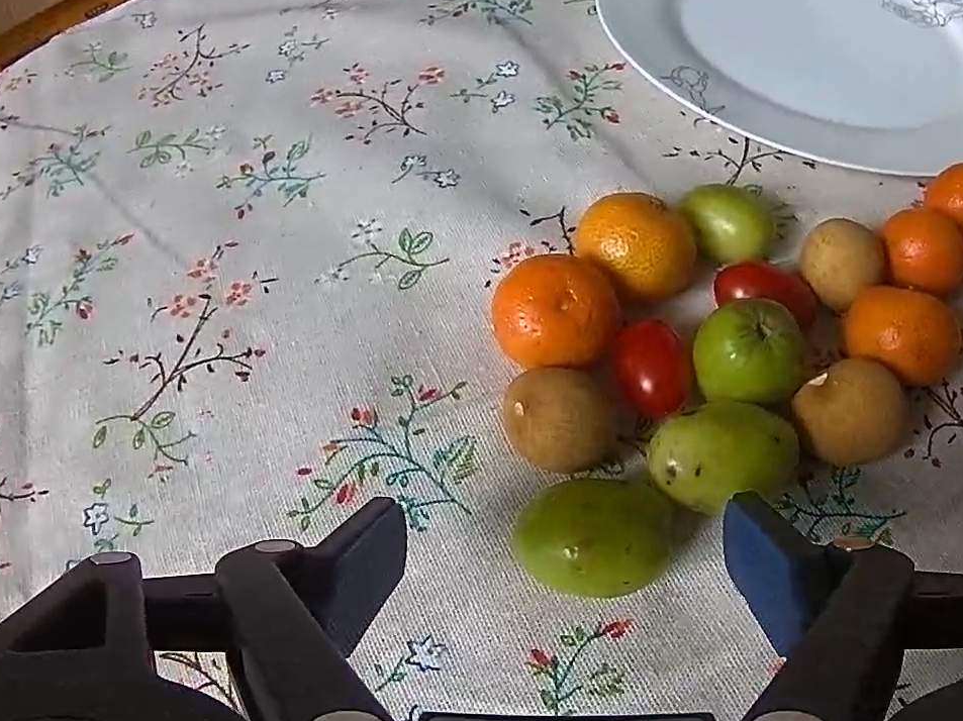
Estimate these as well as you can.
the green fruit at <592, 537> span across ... 36 millimeters
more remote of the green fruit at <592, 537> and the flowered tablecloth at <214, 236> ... the flowered tablecloth
